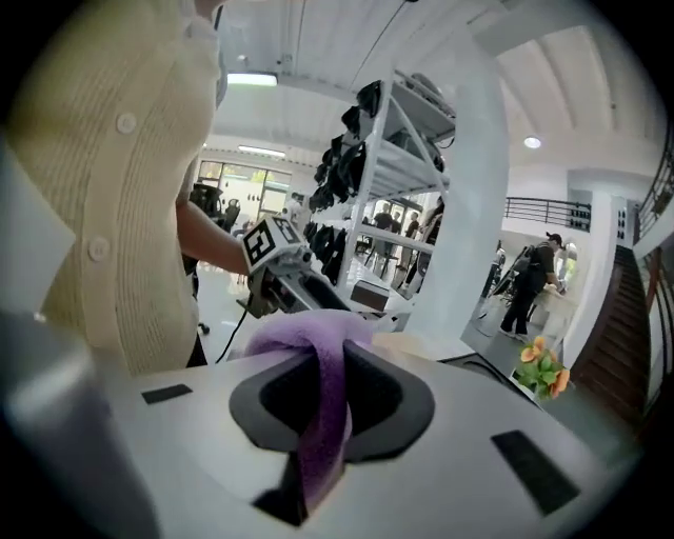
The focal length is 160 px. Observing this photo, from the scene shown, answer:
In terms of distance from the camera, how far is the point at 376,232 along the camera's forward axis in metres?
0.714

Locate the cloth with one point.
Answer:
(325, 391)

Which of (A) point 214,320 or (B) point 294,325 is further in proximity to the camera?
(A) point 214,320

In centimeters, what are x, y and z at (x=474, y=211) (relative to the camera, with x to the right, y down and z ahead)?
(59.4, -23.5, 54.9)

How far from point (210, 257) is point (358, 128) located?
1017 millimetres

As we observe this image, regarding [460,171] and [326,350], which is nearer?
[326,350]

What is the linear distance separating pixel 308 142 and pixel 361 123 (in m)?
3.248

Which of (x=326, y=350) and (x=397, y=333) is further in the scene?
(x=397, y=333)

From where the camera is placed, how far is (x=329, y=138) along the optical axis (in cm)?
289.9

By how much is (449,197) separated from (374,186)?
78.5 cm

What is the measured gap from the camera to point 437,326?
657 millimetres

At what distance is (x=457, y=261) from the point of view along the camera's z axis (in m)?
0.616

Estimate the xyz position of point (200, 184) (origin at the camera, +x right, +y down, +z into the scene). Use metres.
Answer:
(-0.599, -0.351, 0.524)

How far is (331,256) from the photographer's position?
0.703m

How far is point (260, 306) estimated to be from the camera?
9.33 inches

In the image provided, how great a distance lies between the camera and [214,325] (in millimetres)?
1100

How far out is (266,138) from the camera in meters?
2.909

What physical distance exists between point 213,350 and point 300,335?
4.265 ft
